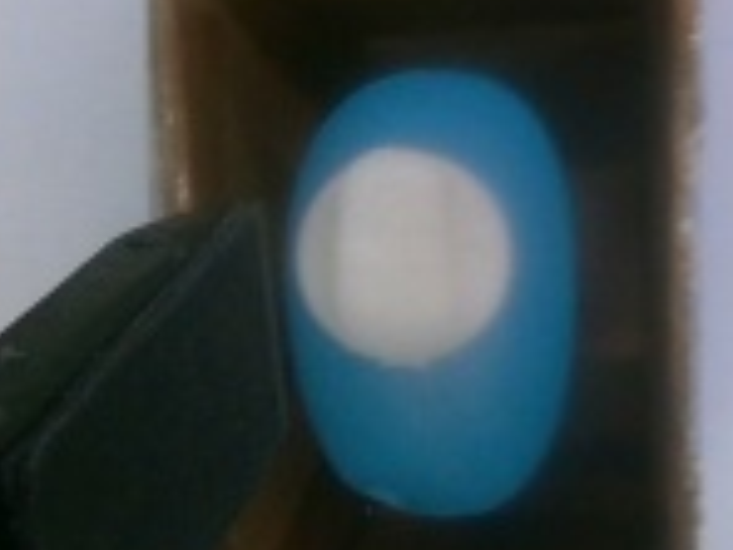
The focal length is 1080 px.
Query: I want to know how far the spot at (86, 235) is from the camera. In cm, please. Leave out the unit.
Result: 39.6
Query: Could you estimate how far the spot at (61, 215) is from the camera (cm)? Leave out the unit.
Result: 39.9
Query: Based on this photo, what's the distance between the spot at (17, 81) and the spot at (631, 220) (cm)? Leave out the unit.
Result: 21.8
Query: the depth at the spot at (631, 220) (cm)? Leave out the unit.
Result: 33.9
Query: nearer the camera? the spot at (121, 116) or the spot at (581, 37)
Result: spot at (581, 37)
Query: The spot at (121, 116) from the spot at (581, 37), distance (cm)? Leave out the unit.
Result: 16.1
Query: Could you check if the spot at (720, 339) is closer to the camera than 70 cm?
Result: yes
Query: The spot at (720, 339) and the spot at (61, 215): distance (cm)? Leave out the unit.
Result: 22.9
